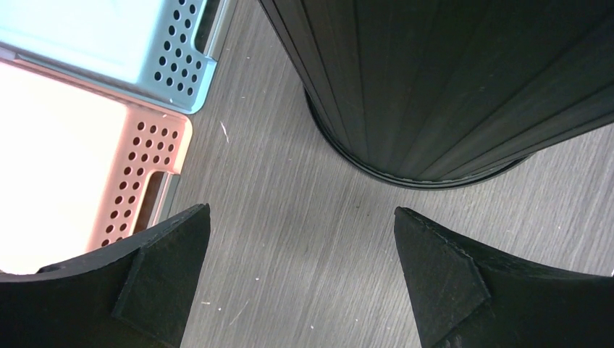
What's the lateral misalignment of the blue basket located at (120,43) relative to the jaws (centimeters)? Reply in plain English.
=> About 16.3 centimeters to the left.
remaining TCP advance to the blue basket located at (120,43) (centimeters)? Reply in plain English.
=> About 18.4 centimeters, forward only.
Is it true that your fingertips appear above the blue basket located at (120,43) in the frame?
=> No.
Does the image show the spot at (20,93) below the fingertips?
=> No.
